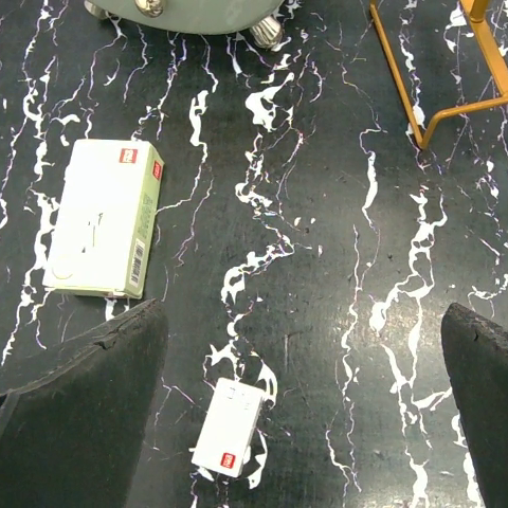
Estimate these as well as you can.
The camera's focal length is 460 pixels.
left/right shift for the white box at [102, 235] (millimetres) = left: 139
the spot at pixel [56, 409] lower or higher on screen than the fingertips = lower
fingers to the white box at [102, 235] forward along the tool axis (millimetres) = 127
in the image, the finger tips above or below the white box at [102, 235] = below
